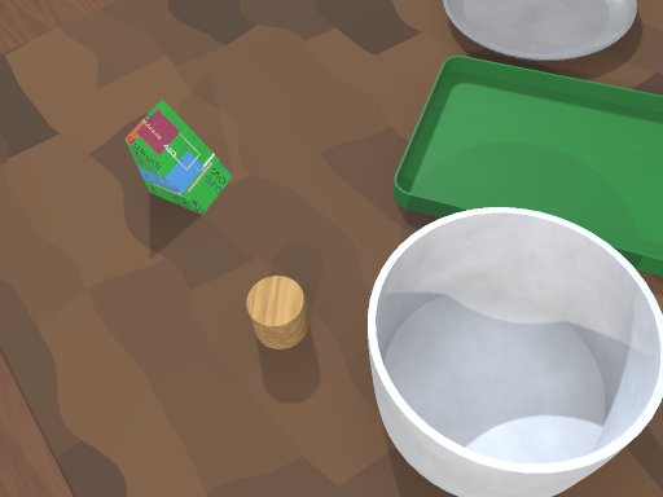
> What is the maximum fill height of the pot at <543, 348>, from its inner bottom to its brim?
9 cm.
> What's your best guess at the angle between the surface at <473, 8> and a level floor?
0°.
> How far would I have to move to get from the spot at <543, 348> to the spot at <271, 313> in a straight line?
20 cm.
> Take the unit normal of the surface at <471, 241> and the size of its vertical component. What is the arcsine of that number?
2°.
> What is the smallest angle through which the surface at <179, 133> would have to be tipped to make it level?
50°.
